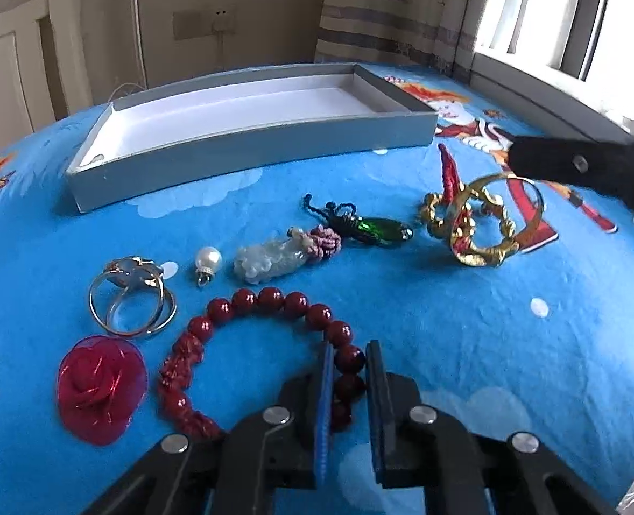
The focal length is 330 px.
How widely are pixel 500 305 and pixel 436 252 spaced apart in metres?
0.047

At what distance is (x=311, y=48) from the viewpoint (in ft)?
2.833

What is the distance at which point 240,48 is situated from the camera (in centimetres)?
79.4

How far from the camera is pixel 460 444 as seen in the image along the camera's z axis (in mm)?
58

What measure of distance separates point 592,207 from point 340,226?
25.1 centimetres

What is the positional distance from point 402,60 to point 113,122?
0.600 m

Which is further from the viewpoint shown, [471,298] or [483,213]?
[483,213]

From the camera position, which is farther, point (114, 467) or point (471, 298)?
point (471, 298)

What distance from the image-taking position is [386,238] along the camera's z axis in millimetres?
177

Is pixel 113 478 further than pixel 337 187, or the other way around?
pixel 337 187

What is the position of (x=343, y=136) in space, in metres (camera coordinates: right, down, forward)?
(0.018, -0.090, 0.235)

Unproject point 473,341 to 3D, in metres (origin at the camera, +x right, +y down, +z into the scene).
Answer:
(0.072, 0.039, 0.138)

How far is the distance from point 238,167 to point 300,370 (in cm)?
15.3

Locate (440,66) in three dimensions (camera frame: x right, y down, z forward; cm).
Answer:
(21.4, -34.9, 50.0)

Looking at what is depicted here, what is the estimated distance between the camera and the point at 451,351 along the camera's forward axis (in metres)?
0.135

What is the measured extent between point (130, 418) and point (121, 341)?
3.3cm

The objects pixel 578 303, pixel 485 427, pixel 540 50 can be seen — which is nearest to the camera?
pixel 485 427

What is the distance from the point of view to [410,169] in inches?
9.42

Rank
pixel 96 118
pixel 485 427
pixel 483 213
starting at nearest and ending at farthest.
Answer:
pixel 485 427 → pixel 483 213 → pixel 96 118

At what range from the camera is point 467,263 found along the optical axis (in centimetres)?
16.6

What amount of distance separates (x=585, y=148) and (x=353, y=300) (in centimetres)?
12.0

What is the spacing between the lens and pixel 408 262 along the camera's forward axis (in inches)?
6.76

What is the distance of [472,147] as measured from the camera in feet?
0.914
